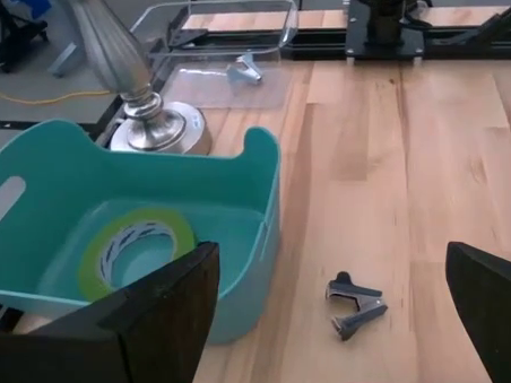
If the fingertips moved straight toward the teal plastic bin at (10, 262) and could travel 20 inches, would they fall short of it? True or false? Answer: False.
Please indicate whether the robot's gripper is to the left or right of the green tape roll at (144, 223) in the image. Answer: Right.
